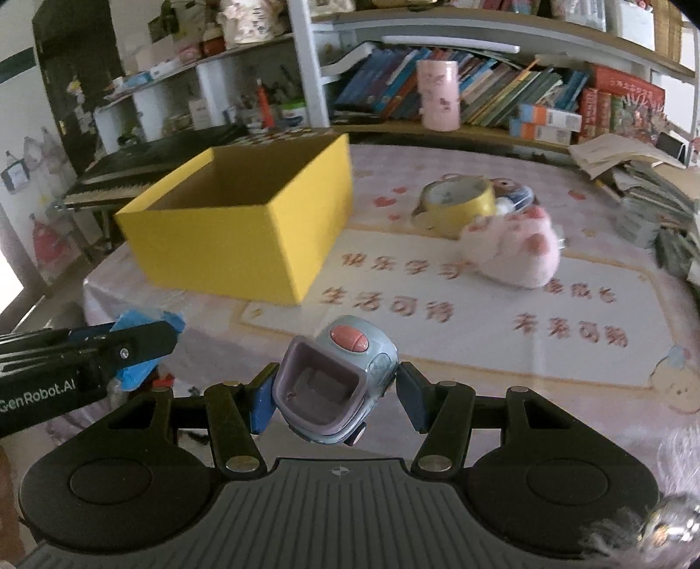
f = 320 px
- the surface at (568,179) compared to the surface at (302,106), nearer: surface at (568,179)
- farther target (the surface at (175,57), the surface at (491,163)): surface at (175,57)
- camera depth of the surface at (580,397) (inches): 8
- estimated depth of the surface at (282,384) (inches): 5
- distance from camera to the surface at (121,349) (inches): 5
